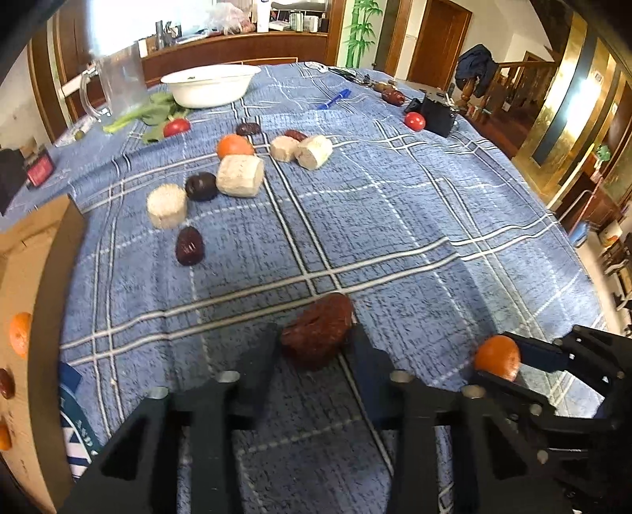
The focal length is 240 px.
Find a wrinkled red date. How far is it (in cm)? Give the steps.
Position in the image: (315, 338)
Edges: (304, 311), (338, 350)
Apparent size = √((338 - 304)² + (350 - 311)²) = 52 px
True size ≈ 2.5 cm
Depth = focal length × true size / apparent size = 240 × 2.5 / 52 = 11.5 cm
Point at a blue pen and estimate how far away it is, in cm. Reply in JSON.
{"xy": [343, 93], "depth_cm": 32.9}
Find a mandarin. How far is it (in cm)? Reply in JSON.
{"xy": [499, 354], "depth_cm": 10.3}
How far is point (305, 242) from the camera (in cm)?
16.2
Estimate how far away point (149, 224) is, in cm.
15.7
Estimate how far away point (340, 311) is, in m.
0.117
